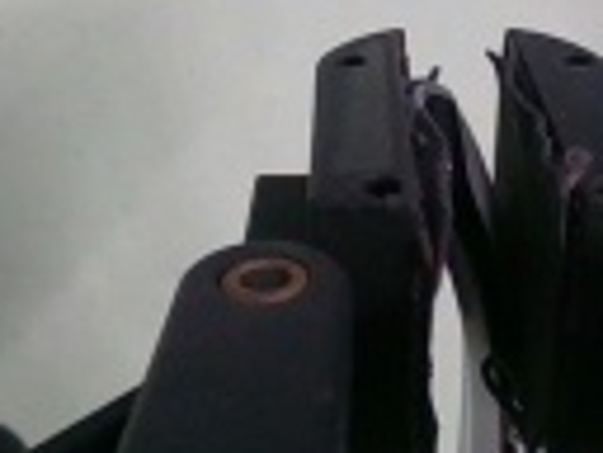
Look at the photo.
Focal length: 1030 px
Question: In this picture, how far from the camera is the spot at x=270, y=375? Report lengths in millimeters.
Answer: 64

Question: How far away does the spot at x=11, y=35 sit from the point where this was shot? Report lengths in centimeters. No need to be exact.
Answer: 15

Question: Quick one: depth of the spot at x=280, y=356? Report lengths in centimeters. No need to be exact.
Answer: 7

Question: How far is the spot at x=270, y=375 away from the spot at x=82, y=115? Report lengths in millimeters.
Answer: 100

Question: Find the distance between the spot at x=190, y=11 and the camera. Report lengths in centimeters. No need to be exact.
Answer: 17

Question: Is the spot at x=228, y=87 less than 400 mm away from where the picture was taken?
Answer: yes

